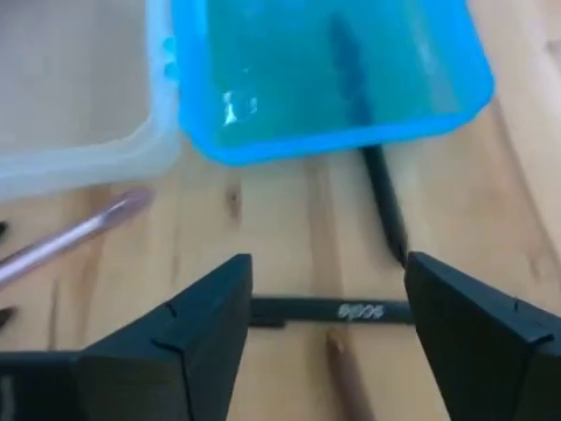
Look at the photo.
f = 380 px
[request] Compute the depth of the dark pen @ 332,310 in camera coordinates. Give it in mm. Answer in JSON.
[reply] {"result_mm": 163}
[request] How far off is the dark pen @ 332,310 from the spot at pixel 431,328? Give it in mm. Answer in JSON.
[reply] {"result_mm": 76}
[request] Is the spot at pixel 553,63 located more distant from the camera compared to the spot at pixel 208,390? Answer in JSON.
[reply] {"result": true}
